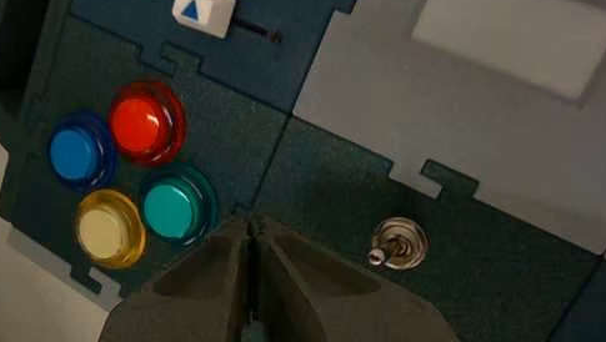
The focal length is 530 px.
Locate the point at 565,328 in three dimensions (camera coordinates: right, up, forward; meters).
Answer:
(0.075, -0.046, 0.172)

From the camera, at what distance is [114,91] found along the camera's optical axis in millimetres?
198

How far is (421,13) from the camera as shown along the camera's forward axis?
167 millimetres

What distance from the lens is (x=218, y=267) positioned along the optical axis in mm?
102

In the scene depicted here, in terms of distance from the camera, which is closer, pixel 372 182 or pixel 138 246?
pixel 372 182

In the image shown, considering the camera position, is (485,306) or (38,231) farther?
(38,231)

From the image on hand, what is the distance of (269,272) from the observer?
0.11 meters

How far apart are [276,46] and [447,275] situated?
0.302 feet

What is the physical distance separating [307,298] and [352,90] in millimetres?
100

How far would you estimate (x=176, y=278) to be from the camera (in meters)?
0.10

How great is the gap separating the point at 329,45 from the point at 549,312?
4.10 inches

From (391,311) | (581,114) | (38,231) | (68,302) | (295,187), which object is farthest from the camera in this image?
(68,302)

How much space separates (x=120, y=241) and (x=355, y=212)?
0.09 metres

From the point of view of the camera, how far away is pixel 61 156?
200mm

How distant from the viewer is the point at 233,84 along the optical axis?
18.5 cm

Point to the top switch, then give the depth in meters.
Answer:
(397, 245), 0.178 meters

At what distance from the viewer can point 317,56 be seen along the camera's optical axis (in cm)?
17.7

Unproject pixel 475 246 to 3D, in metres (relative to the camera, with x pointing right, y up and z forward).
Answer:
(0.052, -0.023, 0.175)
